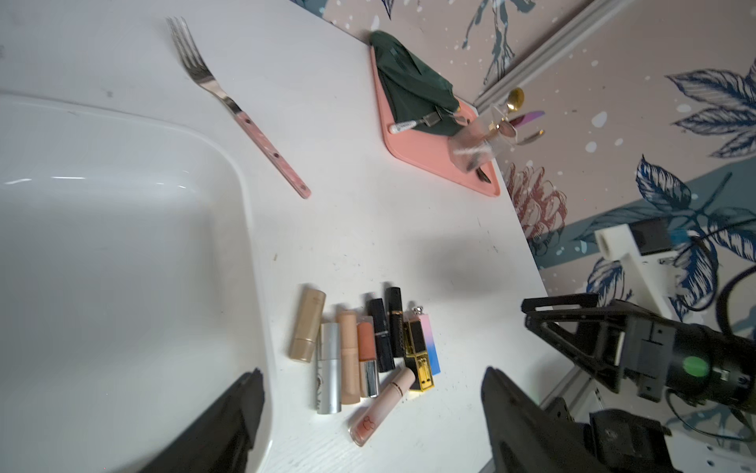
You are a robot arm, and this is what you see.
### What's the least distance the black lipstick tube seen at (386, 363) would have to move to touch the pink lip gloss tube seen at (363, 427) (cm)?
1.1

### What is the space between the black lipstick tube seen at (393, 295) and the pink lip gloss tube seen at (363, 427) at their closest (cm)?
1.2

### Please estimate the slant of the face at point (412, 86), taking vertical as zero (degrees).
79

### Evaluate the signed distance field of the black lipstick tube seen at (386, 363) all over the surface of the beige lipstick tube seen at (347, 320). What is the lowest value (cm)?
2.8

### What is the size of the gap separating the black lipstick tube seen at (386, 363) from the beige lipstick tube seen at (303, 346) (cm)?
6.2

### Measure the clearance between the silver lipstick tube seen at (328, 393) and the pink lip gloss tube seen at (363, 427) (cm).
2.6

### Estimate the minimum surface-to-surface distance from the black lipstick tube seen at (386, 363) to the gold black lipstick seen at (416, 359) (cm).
2.6

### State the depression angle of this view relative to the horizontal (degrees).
45

